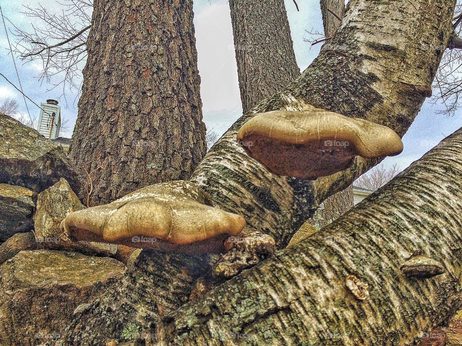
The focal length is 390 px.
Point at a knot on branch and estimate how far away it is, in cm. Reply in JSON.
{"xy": [243, 253], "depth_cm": 40.1}
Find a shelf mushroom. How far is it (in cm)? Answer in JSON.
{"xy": [157, 221], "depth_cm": 35.2}
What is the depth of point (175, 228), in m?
0.35
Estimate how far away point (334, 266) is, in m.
0.38
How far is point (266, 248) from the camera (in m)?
0.40
